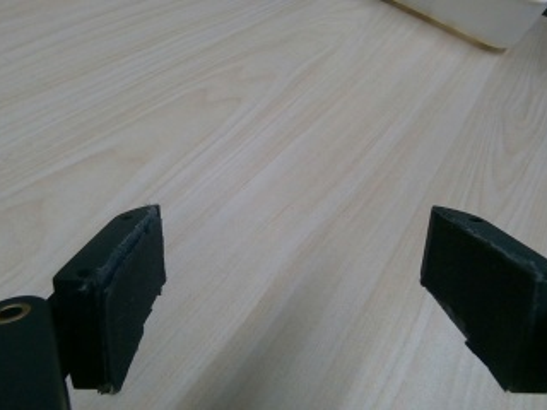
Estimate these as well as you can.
The depth of pixel 202,195 is 191mm.
Of pixel 69,188 and pixel 380,183, the camera is farther from pixel 380,183.
Comparing pixel 436,320 and pixel 144,234, the more distant object is pixel 436,320.
